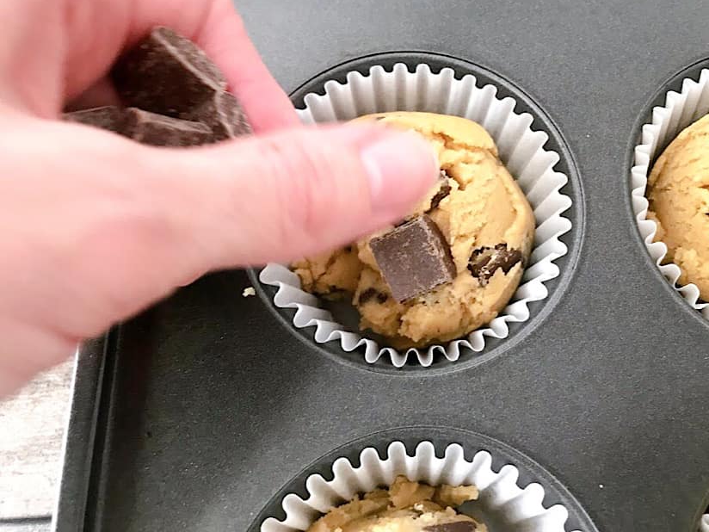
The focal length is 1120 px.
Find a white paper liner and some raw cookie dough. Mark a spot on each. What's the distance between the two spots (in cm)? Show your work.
White paper liner: at (514, 158), depth ~ 26.7 cm
Raw cookie dough: at (466, 229), depth ~ 24.5 cm
Difference in the image plane ~ 2.0 cm
Depth difference = 26.7 - 24.5 = 2.2 cm
Straight-line distance = sqrt(difference in the image plane**2 + depth difference**2) = sqrt(2.0**2 + 2.2**2) = 3.0 cm
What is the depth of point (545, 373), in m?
0.234
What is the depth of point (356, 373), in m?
0.233
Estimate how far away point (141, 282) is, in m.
0.179
